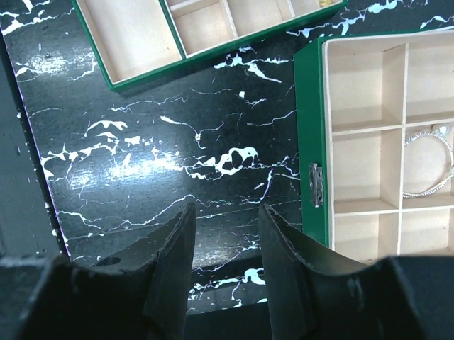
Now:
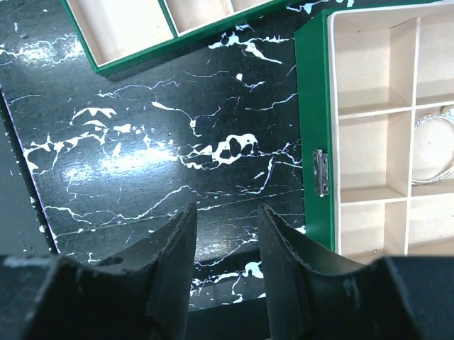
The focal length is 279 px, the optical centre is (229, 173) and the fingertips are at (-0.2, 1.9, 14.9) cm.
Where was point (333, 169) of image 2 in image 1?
[327, 182]
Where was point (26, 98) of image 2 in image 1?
[46, 111]
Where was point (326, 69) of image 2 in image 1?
[321, 89]
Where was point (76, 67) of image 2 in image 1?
[92, 84]
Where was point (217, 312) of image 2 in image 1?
[217, 316]
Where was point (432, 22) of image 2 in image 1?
[420, 47]
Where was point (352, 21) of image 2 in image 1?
[346, 46]
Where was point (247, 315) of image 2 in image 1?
[247, 318]
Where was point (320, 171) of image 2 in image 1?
[315, 183]
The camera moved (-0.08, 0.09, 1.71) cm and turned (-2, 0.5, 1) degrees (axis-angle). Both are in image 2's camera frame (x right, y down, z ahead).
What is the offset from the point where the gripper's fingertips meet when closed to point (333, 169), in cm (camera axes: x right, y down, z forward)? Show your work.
Same point in image 1: (327, 182)
Lens distortion: small
Without the rotation = (327, 182) rotated by (2, -0.5, -1) degrees = (324, 171)
Disparity in x = 324 - 333 = -9 px, too small to triangulate
Depth ≈ 20.7 cm
Right of the camera = (x - centre x) × depth / focal length = (333 - 229) × 20.7 / 279 = 7.7 cm
Down from the camera = (y - centre y) × depth / focal length = (169 - 173) × 20.7 / 279 = -0.3 cm
Offset = (right, down, depth) - fingertips = (7.7, -0.3, 20.7) - (-0.2, 1.9, 14.9) = (7.9, -2.2, 5.8) cm
Between the fingers? no
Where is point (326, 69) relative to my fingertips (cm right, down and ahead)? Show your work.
Same point in image 1: (321, 89)
Lens distortion: small
Without the rotation = (321, 89) rotated by (2, -0.5, -1) degrees = (318, 77)
Disparity in x = 318 - 326 = -8 px, too small to triangulate
Depth ≈ 19.2 cm
Right of the camera = (x - centre x) × depth / focal length = (326 - 229) × 19.2 / 279 = 6.7 cm
Down from the camera = (y - centre y) × depth / focal length = (69 - 173) × 19.2 / 279 = -7.2 cm
Offset = (right, down, depth) - fingertips = (6.7, -7.2, 19.2) - (-0.2, 1.9, 14.9) = (6.9, -9.1, 4.3) cm
Between the fingers? no
